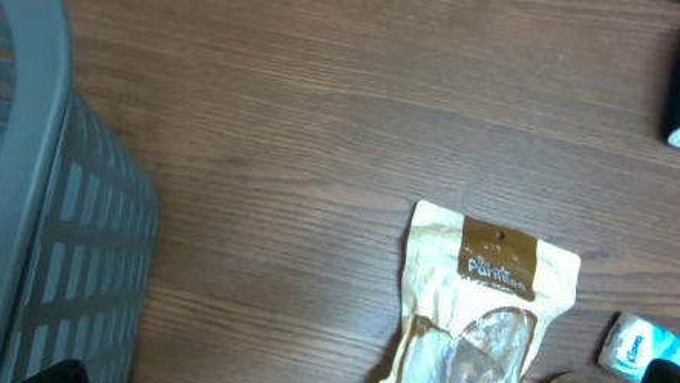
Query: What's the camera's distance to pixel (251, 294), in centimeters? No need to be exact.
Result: Around 42 cm.
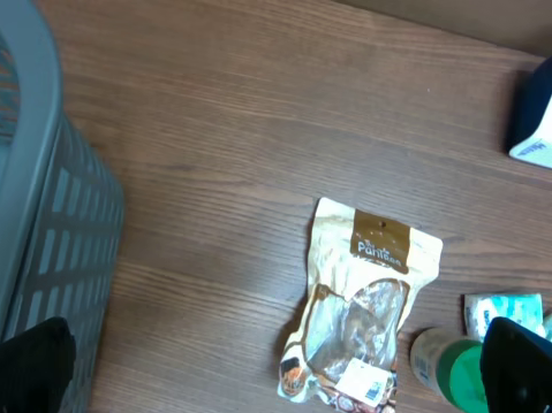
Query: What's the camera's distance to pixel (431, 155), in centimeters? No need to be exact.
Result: Around 47 cm.
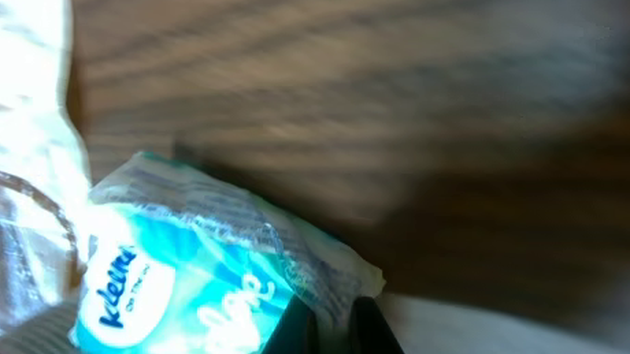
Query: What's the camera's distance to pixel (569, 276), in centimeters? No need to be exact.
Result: Around 8 cm.
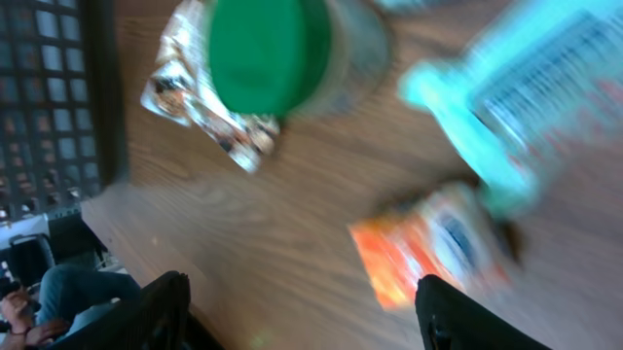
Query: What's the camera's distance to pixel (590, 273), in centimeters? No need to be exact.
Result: Around 14 cm.
